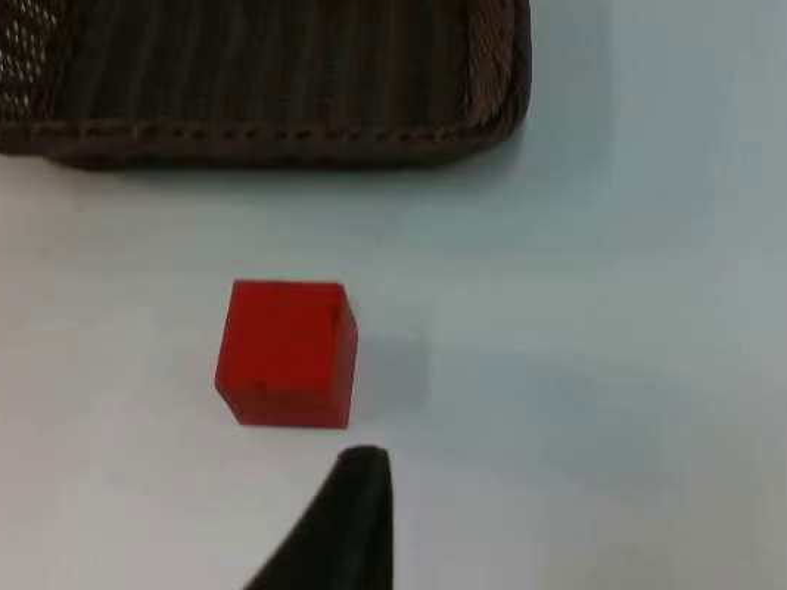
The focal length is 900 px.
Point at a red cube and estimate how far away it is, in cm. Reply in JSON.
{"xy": [286, 351], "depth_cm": 36.3}
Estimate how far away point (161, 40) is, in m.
0.515
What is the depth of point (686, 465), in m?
0.379
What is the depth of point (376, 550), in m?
0.091
